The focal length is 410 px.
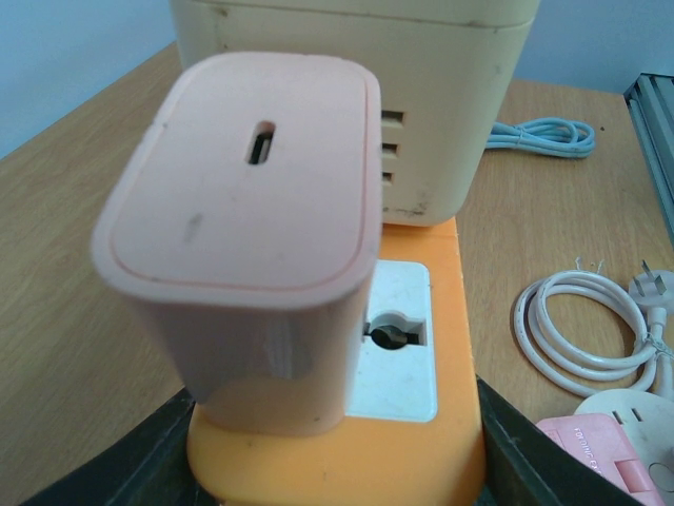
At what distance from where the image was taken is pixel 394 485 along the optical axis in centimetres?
6.2

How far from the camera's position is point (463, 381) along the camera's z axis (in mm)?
73

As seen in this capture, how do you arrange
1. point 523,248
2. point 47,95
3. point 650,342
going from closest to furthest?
point 650,342 < point 523,248 < point 47,95

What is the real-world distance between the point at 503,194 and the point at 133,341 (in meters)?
0.372

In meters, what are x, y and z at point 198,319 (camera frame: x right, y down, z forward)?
(-0.014, 0.007, 0.042)

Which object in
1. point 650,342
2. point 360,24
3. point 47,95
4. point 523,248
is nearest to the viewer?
point 360,24

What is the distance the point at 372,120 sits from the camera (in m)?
0.055

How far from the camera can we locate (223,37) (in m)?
0.064

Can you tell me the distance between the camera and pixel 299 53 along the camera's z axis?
6.5 cm

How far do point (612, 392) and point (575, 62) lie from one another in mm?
562

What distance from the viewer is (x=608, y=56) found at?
61.0cm

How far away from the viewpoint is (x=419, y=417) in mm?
68

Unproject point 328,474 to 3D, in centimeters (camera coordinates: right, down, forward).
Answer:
(-0.1, 3.4, 6.2)

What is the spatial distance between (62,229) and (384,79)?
16.53 inches

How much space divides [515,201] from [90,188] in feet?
1.455

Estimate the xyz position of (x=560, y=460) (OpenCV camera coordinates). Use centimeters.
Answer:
(3.3, 3.0, 5.9)

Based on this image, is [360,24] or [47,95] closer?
[360,24]

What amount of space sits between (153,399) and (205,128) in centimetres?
27.8

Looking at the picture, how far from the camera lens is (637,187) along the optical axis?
17.28 inches

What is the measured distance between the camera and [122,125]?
1.684 ft

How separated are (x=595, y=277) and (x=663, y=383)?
0.283ft

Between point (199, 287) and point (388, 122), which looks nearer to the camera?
point (199, 287)

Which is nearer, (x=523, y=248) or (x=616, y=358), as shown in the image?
(x=616, y=358)
